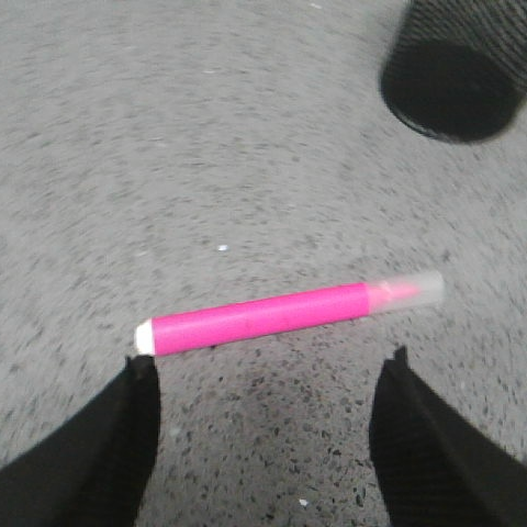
Input: Does the pen measure wider than 4 centimeters across? True or false?
Output: false
Input: how big is the pen lengthwise
Output: 13.6 centimeters
